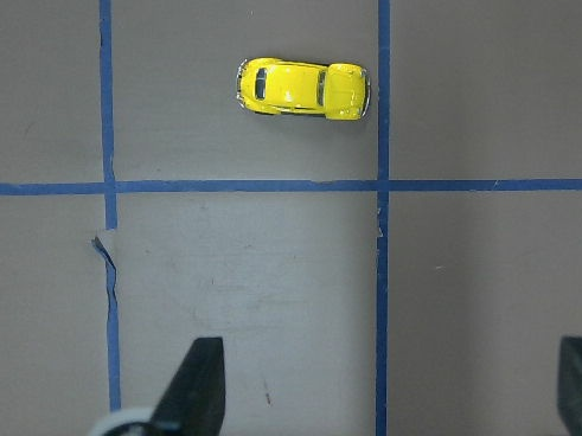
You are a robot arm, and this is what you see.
- the yellow beetle car camera distance: 18 inches
- the yellow beetle car horizontal offset from tool tip: Left 3 inches
- Tool tip up/down in camera frame to the yellow beetle car: Up
